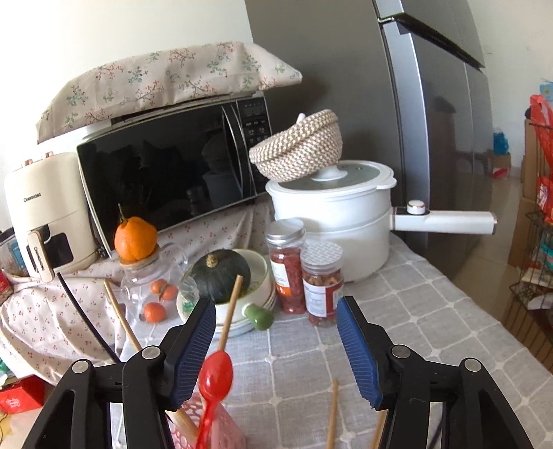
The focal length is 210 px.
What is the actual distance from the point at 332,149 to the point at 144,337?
0.466 m

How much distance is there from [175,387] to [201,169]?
1.758 ft

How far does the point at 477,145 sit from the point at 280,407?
1086 mm

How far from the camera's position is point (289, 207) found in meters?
0.408

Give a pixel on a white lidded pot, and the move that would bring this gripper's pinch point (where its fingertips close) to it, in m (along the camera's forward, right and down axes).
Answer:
(332, 214), offset (0.247, 0.081, -0.063)

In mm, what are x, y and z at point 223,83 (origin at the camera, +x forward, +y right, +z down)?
(476, -118, -324)

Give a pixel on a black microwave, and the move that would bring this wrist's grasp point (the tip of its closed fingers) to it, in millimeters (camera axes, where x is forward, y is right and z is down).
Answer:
[169, 176], offset (377, -235, -157)

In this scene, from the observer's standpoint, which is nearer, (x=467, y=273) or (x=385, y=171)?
(x=385, y=171)

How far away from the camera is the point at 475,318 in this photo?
0.931 ft

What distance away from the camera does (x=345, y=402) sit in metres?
0.240

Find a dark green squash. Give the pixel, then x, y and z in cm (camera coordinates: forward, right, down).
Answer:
(221, 275), at (36.4, -8.3, 6.3)

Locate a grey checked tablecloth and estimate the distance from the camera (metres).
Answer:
(432, 311), 0.330 metres

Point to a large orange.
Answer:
[136,239]

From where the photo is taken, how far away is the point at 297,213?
0.401 metres

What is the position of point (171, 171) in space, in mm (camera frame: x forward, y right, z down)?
(505, -229, -132)

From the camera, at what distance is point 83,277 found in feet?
1.482

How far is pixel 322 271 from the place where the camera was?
1.051ft

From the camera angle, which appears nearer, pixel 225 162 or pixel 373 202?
pixel 373 202

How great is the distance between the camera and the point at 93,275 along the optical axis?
465 millimetres

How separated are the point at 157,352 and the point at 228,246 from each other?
59.3 centimetres

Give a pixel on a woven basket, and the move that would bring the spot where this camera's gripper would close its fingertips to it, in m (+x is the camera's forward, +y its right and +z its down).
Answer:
(297, 150), offset (0.265, 0.031, -0.168)

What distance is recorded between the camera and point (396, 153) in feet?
1.728

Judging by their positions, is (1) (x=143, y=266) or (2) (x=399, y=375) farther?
(1) (x=143, y=266)
